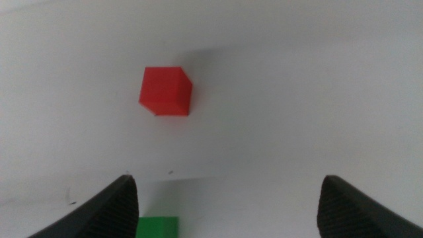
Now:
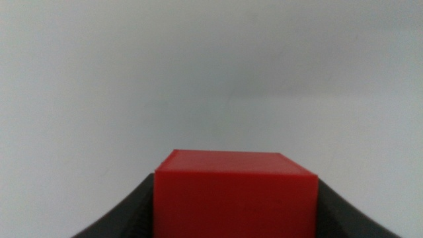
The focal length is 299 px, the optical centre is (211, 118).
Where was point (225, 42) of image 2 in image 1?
[155, 51]
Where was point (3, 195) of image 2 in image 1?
[44, 139]
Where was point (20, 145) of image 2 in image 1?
[54, 114]
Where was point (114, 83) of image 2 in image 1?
[100, 78]
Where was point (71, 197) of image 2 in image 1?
[75, 137]
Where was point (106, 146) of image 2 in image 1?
[94, 110]
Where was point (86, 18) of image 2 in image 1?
[90, 50]
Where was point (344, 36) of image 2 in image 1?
[219, 38]
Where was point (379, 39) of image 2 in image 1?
[238, 37]
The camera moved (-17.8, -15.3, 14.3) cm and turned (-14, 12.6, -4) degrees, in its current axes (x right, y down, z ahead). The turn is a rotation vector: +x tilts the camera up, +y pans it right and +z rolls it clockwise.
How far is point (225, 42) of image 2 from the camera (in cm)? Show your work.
In image 1: (155, 51)
Lens distortion: small
Without the rotation = (155, 51) rotated by (14, -12.6, 4) degrees = (82, -48)
Shift in x = 82 - 225 = -143 px
Pixels from centre = 82 - 211 = -129 px
Depth = (focal length · move right - pixels from centre · move ahead) / shift = (299 · (-17.8) - (-129) · 14.3) / (-143) = (-5322.2 - (-1844.7)) / (-143) = -3477.5 / (-143) = 24.3 cm
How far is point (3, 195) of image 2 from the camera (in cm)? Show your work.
In image 1: (44, 139)
Lens distortion: small
Without the rotation = (44, 139) rotated by (14, -12.6, 4) degrees = (-60, 46)
Shift in y = 46 - 195 = -149 px
Pixels from centre = 46 - 118 = -72 px
Depth = (focal length · move down - pixels from centre · move ahead) / shift = (299 · (-15.3) - (-72) · 14.3) / (-149) = (-4574.7 - (-1029.6)) / (-149) = -3545.1 / (-149) = 23.8 cm
